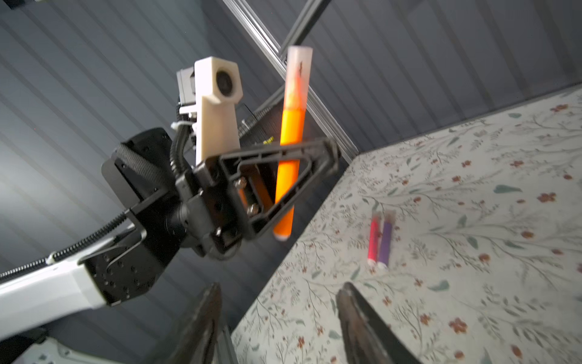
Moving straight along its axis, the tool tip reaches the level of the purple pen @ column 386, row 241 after 23.6cm.
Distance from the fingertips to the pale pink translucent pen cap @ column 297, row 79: 11.7cm.
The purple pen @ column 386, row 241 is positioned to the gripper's right.
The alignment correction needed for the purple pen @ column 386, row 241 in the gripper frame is 20.8cm to the right and 19.3cm down.
